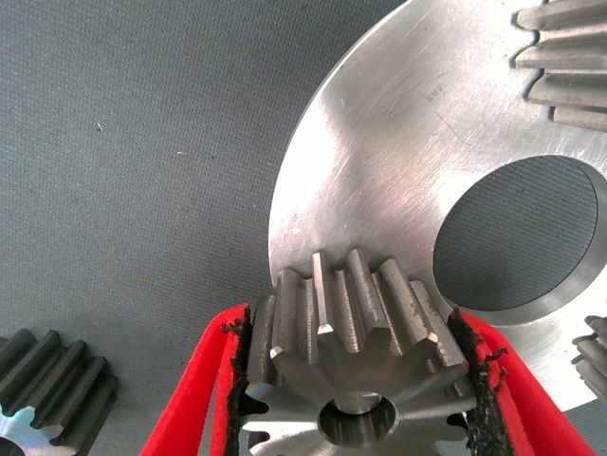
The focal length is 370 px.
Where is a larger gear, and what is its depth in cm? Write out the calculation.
Location: (358, 366)
Edges: (249, 352), (460, 352)
Size in pixels = 460 − 249 = 211 px
True size ≈ 4.3 cm
Distance from the camera = focal length × true size ÷ size in pixels = 370 × 4.3 ÷ 211 = 7.5 cm
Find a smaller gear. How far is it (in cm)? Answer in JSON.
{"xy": [58, 398], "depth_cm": 10.2}
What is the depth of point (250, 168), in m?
0.09
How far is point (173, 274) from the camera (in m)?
0.11
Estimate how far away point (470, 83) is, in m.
0.08
